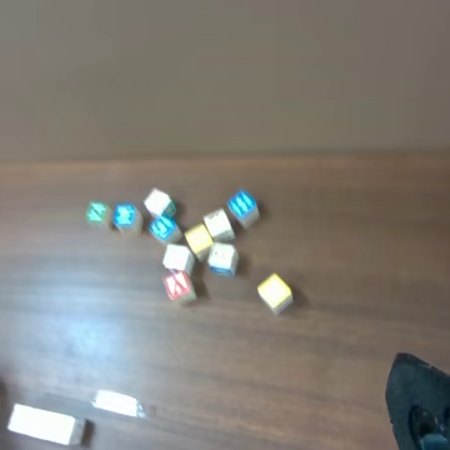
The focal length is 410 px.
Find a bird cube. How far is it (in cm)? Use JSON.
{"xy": [273, 289], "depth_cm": 49.5}
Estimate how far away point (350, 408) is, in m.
0.438
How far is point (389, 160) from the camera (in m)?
0.566
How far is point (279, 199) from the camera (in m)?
0.585
